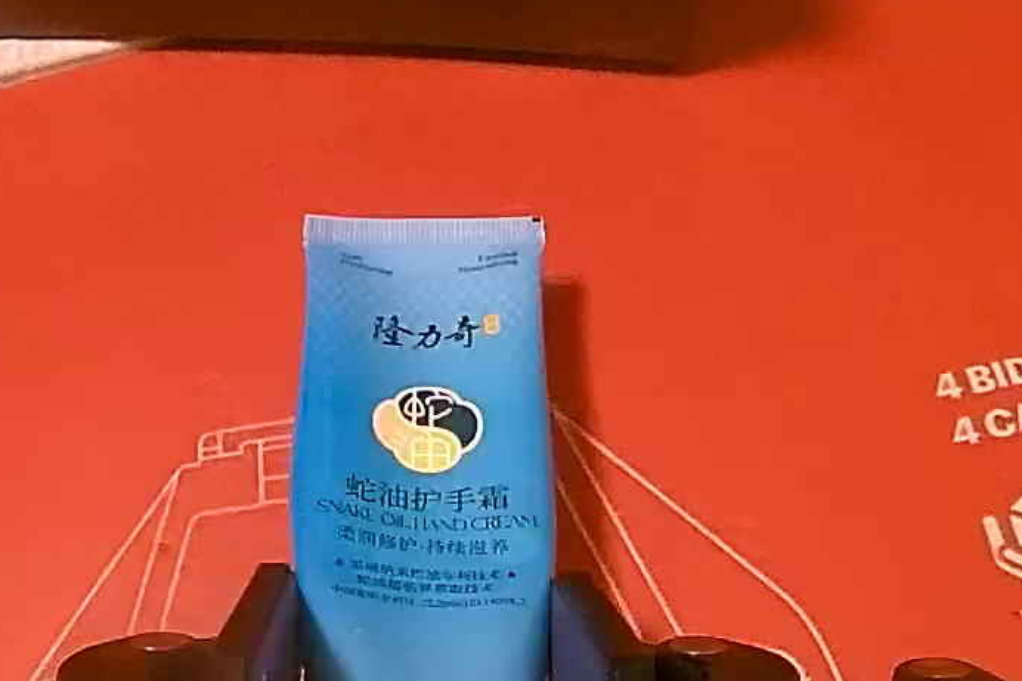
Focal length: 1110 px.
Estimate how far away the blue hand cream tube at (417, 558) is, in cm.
14.7
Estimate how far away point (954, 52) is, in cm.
25.5
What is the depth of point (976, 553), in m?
0.185
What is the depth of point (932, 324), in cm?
21.3
